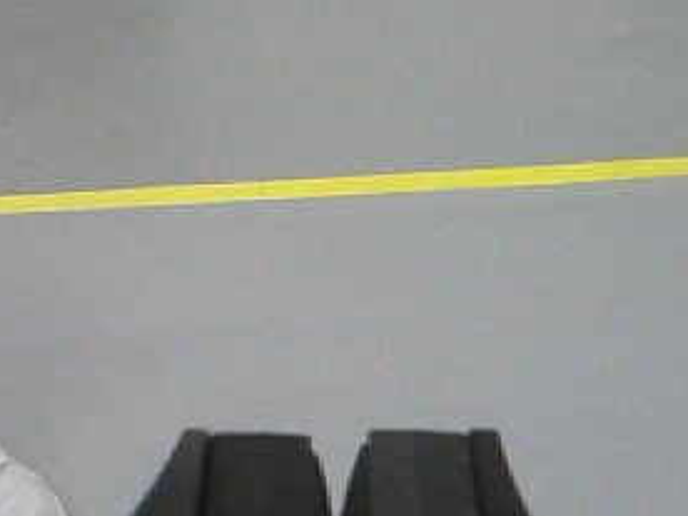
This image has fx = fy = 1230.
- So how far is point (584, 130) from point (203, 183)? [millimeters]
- About 620 millimeters.
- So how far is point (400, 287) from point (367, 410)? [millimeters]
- About 245 millimeters.
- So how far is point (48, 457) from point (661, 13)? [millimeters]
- About 1489 millimeters.
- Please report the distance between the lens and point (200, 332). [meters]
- About 1.606 meters.
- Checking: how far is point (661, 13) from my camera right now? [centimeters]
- About 234.7 centimeters.
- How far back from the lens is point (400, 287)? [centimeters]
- About 166.0 centimeters.
